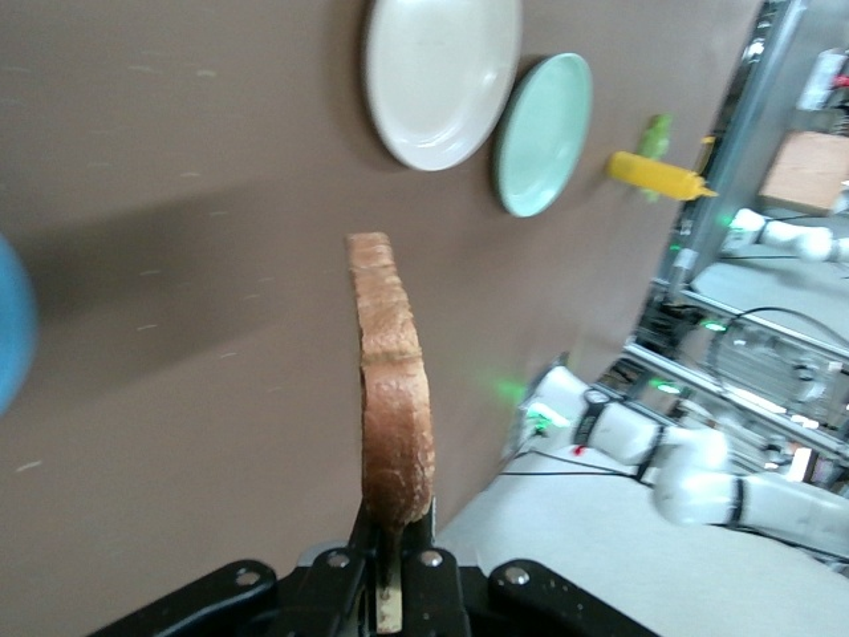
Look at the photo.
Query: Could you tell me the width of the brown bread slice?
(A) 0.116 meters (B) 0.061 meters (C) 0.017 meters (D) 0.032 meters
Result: C
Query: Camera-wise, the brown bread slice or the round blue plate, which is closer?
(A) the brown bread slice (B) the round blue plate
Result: A
